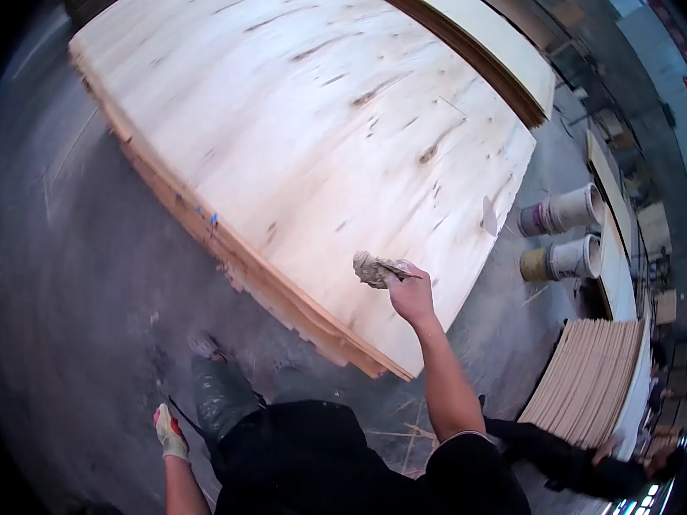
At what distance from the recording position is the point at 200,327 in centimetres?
116.0

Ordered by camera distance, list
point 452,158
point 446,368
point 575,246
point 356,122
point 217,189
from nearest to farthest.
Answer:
point 446,368 < point 217,189 < point 356,122 < point 452,158 < point 575,246

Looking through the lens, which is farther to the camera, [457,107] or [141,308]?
[141,308]

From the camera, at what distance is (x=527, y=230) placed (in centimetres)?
178.5

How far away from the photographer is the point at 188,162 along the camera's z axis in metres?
0.566

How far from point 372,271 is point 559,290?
7.842ft

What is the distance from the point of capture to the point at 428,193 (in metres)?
0.742

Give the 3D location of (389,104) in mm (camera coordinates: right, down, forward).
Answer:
(142, -497, 741)

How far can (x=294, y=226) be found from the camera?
24.91 inches

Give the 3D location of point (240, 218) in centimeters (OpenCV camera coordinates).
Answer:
(-24.8, -9.4, 59.8)

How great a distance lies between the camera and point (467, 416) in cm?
35.4

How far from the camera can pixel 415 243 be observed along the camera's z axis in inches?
27.98

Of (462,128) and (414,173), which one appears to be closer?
(414,173)

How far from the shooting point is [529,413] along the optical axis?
1451 mm

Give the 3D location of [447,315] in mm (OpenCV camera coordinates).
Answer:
(303, 170, 719)

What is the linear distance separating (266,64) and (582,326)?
9.117 feet

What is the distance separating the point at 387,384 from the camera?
4.480ft

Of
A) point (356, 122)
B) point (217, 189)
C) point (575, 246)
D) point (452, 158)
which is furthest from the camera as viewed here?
point (575, 246)

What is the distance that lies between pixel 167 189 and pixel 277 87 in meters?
0.431

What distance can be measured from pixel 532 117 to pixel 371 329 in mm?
1747

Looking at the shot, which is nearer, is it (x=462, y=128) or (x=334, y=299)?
(x=334, y=299)

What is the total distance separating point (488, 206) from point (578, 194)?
1149mm

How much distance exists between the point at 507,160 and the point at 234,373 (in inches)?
50.56
